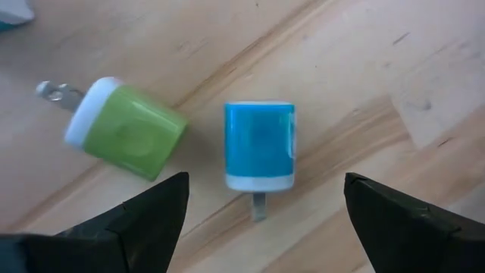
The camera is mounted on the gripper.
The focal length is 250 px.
is the green charger block at (124,128) over 2 centimetres wide
[A] Yes
[B] No
[A]
Estimate how far the green charger block at (124,128) lies from the blue charger block at (258,145) in the physical scene.
[A] 1.1 centimetres
[B] 4.9 centimetres
[C] 2.4 centimetres
[D] 10.0 centimetres
[B]
